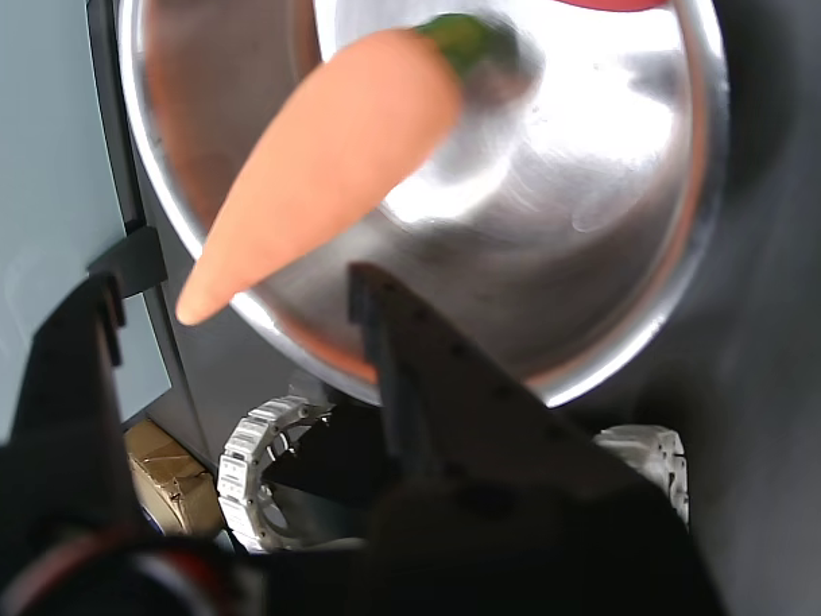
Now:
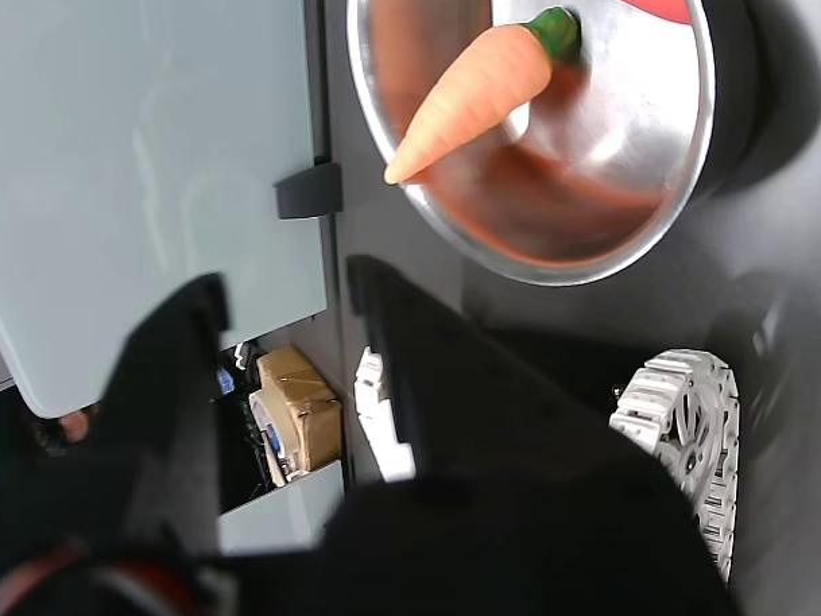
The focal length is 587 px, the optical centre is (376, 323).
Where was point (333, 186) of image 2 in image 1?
[153, 254]
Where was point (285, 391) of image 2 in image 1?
[151, 473]
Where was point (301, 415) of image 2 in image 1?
[173, 497]
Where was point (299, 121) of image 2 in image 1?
[103, 186]
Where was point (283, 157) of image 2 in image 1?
[91, 231]
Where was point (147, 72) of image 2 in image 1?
out of view
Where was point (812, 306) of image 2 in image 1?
[777, 356]
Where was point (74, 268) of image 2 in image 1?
out of view
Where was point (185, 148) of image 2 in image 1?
out of view
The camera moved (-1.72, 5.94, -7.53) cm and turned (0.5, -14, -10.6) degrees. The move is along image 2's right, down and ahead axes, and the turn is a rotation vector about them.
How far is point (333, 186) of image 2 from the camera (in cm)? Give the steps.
In image 1: (153, 254)
Lens distortion: too large to triangulate
Depth ~ 57.1 cm
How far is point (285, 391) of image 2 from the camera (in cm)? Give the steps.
In image 1: (151, 473)
Lens distortion: too large to triangulate
Depth ~ 76.2 cm
